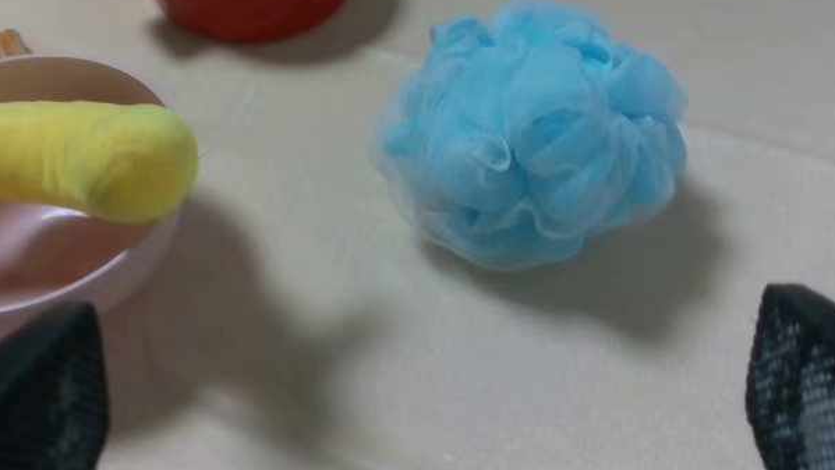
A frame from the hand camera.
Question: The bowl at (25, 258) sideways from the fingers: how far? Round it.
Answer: Left by 18 centimetres.

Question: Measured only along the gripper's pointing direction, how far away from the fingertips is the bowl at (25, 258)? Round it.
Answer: 28 centimetres.

